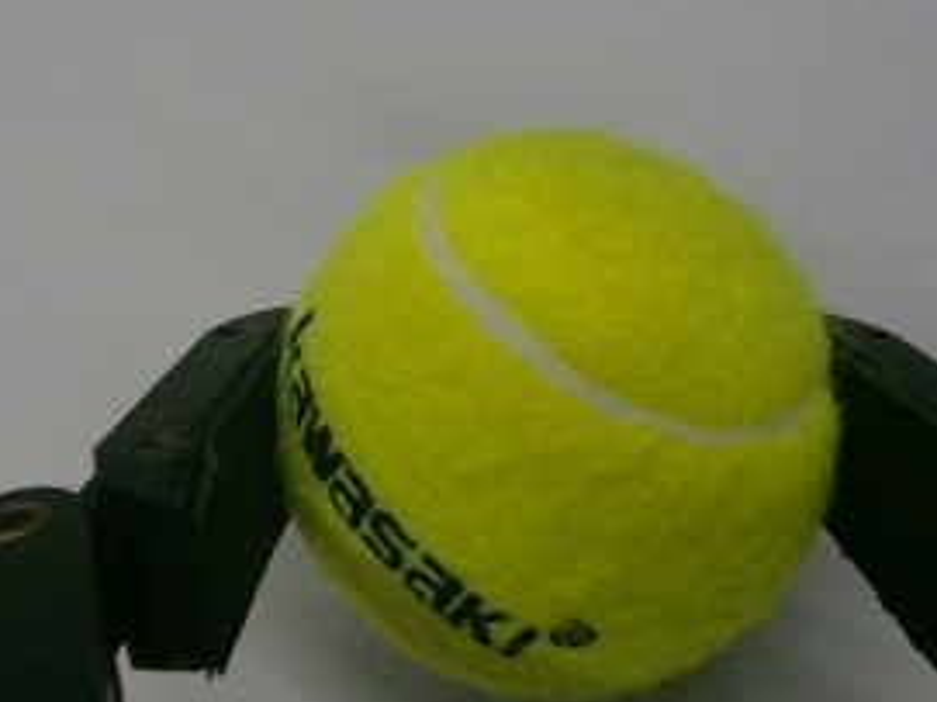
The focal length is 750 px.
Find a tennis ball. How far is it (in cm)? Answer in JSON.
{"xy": [558, 409], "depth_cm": 6.6}
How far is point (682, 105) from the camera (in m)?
0.156
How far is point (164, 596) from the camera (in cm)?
6.7
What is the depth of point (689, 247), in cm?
7.5
